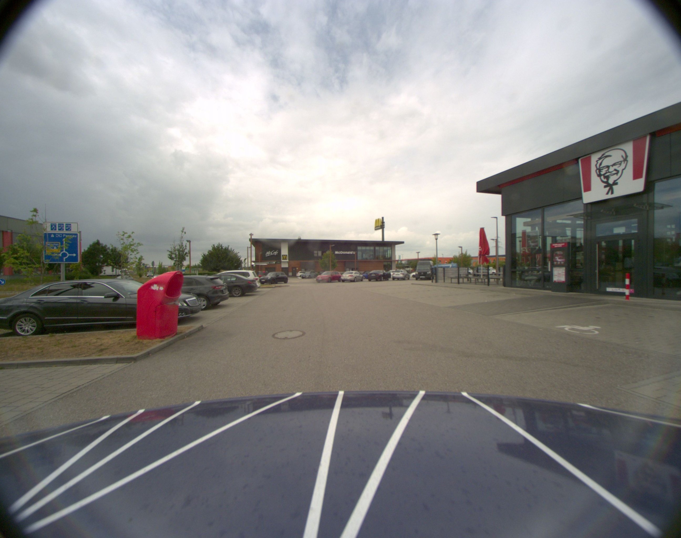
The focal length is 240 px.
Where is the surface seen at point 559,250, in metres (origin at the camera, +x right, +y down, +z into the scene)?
(9.67, -0.93, 10.63)

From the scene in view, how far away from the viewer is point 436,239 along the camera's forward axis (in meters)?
19.6

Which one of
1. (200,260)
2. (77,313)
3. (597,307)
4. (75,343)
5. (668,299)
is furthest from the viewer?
(200,260)

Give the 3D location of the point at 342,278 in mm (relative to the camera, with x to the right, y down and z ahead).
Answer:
(142, 884, 29538)

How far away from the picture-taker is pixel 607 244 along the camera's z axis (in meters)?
9.47

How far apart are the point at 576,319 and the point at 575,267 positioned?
18.8 feet

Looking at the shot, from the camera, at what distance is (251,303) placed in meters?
12.4

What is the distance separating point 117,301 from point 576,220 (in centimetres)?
1622

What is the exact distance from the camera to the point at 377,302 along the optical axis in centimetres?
1109

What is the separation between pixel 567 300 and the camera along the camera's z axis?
29.9 ft

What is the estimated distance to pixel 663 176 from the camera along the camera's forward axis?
799cm

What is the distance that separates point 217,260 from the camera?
40604mm

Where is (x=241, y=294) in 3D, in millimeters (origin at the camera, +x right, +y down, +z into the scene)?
(-6090, 1361, 14582)

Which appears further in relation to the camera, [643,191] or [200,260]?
[200,260]

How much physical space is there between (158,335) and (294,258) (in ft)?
185

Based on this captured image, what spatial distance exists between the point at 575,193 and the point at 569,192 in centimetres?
27

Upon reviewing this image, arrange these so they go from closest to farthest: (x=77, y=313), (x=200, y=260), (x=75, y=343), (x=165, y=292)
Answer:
(x=165, y=292) < (x=75, y=343) < (x=77, y=313) < (x=200, y=260)

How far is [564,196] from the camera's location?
1067 centimetres

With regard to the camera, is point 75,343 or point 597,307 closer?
point 75,343

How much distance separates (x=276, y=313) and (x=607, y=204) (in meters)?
13.7

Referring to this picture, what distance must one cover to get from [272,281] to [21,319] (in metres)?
21.1

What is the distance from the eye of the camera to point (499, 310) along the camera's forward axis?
26.6ft

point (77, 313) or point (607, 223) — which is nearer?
point (77, 313)
